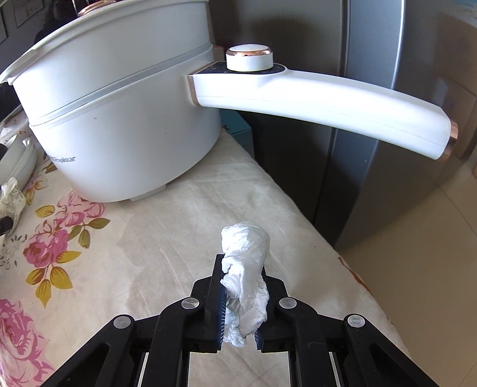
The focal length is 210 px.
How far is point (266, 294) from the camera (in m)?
0.09
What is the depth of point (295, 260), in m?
0.15
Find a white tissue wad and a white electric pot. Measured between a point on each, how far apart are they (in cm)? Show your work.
White tissue wad: at (246, 262), depth ≈ 9.8 cm
White electric pot: at (119, 125), depth ≈ 14.3 cm
Offset across the image ≈ 13.2 cm
Depth offset = 14.3 - 9.8 = 4.5 cm
Total distance = √(offset across the image² + depth offset²) = √(13.2² + 4.5²) = 13.9 cm
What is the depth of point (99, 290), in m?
0.15
